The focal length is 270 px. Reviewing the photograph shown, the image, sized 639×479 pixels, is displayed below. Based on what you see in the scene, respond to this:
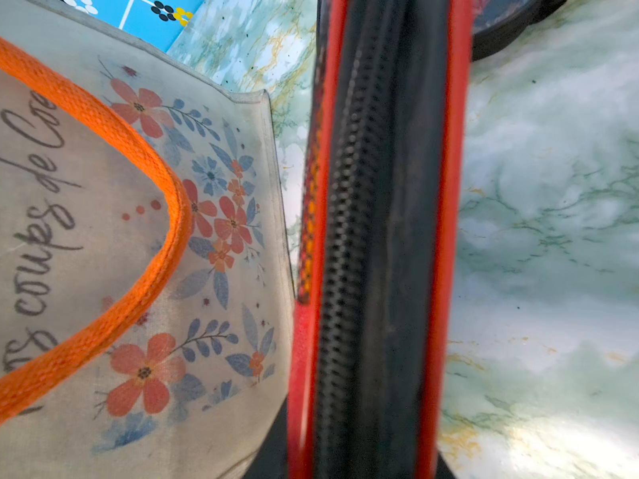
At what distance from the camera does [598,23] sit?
0.421ft

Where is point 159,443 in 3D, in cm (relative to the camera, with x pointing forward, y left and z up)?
(15.9, 8.9, -10.7)

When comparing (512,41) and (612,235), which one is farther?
(512,41)

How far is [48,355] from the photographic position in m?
0.113

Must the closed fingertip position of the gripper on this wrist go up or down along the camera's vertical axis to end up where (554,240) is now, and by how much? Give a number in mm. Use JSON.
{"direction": "up", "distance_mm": 48}

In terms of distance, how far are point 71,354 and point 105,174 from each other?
0.294 feet

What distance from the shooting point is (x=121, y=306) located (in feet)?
0.432

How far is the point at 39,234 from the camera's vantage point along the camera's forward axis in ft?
0.434

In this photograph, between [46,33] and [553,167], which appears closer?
[553,167]

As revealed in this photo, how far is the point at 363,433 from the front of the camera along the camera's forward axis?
5.4 centimetres

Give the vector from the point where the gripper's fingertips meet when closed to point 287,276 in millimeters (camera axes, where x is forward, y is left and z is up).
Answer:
(165, 36, 16)

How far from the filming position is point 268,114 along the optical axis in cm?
29.8

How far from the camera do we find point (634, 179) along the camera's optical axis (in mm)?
118

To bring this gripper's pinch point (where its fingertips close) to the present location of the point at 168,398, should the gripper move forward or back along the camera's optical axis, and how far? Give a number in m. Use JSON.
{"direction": "forward", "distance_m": 0.069}

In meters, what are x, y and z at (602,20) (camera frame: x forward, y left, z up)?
(0.127, -0.148, 0.107)

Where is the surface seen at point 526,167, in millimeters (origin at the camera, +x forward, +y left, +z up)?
(146, -120, 39)

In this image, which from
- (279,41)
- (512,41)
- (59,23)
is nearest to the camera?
(512,41)

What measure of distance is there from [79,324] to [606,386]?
0.844 feet

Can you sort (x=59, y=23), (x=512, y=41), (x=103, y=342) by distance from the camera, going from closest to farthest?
(x=103, y=342) → (x=512, y=41) → (x=59, y=23)

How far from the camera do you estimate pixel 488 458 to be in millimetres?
151

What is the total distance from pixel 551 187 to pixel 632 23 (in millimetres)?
81

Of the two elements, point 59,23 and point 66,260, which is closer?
point 66,260

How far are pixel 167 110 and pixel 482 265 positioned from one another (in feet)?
0.799

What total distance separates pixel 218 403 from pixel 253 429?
4.2cm

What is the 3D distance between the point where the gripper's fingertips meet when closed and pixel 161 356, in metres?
0.123

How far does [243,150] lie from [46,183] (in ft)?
0.506

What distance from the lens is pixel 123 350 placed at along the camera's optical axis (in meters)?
0.152
